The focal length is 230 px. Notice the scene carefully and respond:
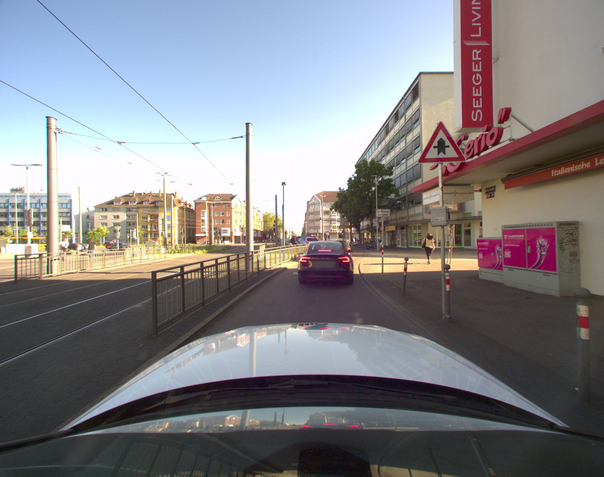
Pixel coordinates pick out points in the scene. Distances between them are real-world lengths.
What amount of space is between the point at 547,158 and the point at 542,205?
1.21 metres

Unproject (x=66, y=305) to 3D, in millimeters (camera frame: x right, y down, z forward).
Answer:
(-5421, 1528, 5109)

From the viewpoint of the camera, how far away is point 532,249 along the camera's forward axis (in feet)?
18.9

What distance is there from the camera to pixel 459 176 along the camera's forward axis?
7.26 meters

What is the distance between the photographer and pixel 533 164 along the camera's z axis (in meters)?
6.01

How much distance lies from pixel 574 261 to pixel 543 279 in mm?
688

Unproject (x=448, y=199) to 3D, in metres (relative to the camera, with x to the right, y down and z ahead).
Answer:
(5.19, -1.34, 8.25)

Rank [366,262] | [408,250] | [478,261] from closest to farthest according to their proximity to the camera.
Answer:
[478,261]
[366,262]
[408,250]

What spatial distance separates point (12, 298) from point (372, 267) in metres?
12.1

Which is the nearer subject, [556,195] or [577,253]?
[577,253]

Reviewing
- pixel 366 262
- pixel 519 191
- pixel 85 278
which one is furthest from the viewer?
pixel 366 262

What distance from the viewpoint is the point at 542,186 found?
597 cm

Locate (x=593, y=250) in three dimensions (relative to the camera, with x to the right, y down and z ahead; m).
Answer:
(6.28, 0.28, 4.94)

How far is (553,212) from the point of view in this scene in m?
5.71

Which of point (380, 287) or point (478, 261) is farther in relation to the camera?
point (478, 261)

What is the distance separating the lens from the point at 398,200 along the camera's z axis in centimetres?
3245

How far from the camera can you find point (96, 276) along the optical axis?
9187 mm

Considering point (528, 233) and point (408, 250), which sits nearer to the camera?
point (528, 233)

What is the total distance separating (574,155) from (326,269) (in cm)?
624

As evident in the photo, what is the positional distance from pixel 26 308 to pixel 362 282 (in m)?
8.45

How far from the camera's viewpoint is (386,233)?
125ft

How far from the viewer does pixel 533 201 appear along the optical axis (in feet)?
20.4

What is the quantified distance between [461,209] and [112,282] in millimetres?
29573
